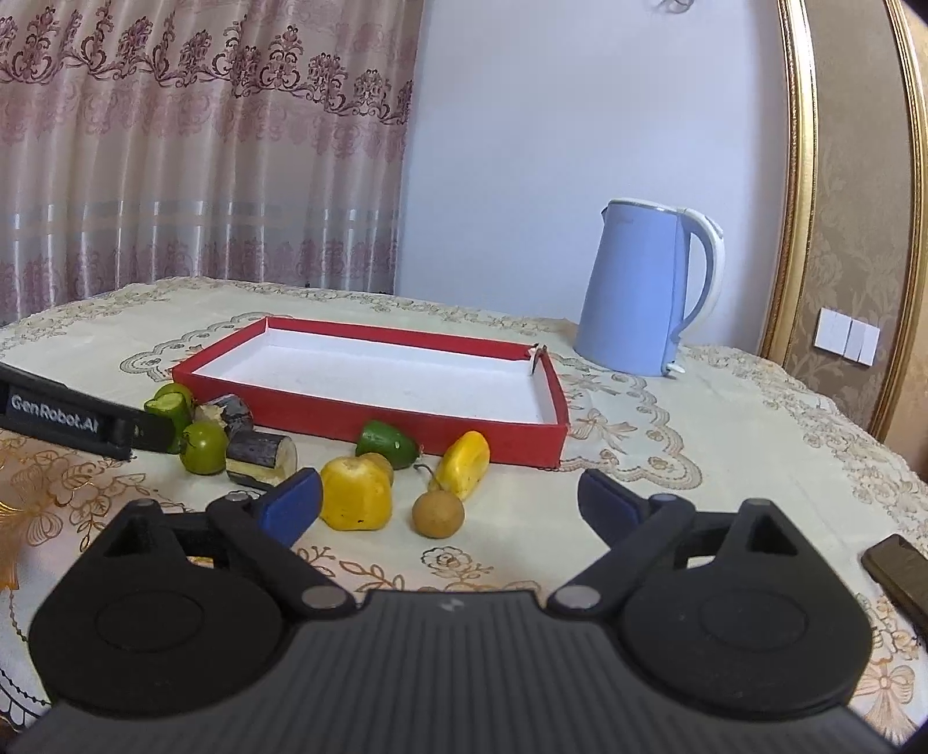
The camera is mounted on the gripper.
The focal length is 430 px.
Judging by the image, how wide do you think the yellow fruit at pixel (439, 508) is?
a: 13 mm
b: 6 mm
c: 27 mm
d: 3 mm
c: 27 mm
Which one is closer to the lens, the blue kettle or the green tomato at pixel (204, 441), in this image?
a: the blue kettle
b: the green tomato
b: the green tomato
